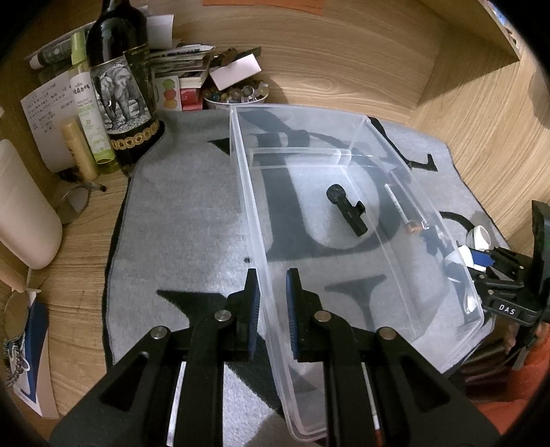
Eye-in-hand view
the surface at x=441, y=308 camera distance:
168 millimetres.
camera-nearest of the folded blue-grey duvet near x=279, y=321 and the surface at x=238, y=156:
No folded blue-grey duvet in view.
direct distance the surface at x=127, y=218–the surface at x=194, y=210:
79 millimetres.
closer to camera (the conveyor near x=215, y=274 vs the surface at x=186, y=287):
No conveyor visible.
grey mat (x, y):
x=193, y=220
